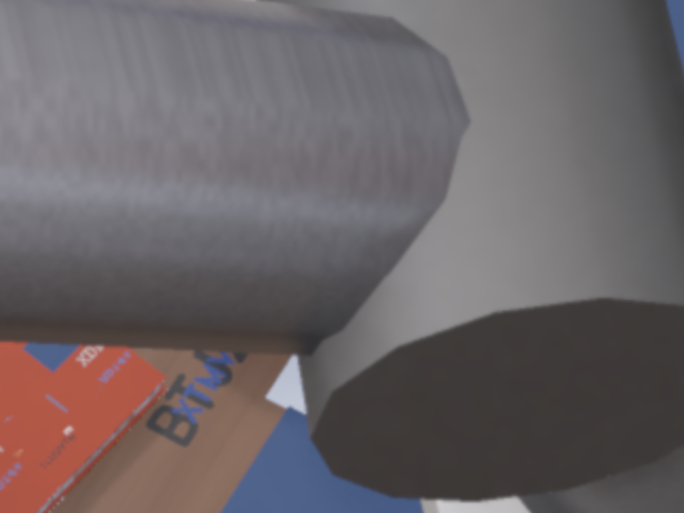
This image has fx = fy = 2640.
[INFO] proximity winner the spot at pixel (649, 336) vs the spot at pixel (49, 505): the spot at pixel (649, 336)
[INFO] proximity winner the spot at pixel (115, 235) vs the spot at pixel (590, 467): the spot at pixel (115, 235)
[INFO] point-to-point distance the spot at pixel (416, 188)–the spot at pixel (115, 235): 38 millimeters
